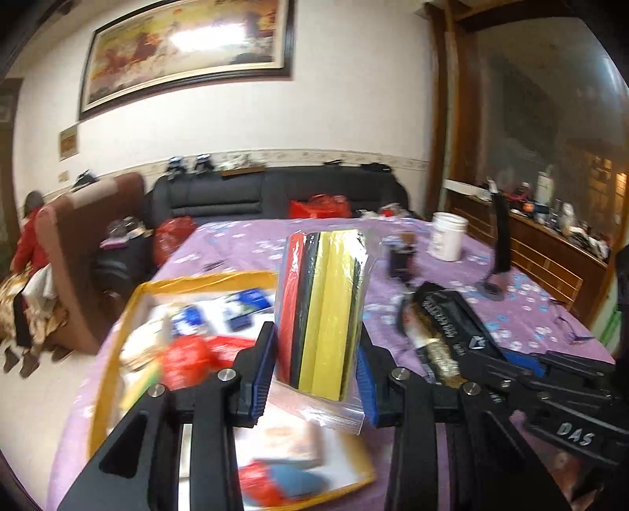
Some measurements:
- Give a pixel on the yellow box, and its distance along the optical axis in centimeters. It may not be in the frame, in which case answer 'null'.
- 118,344, 20 cm
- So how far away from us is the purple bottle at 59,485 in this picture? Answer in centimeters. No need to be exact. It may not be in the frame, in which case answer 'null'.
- null
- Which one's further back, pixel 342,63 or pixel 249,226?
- Pixel 342,63.
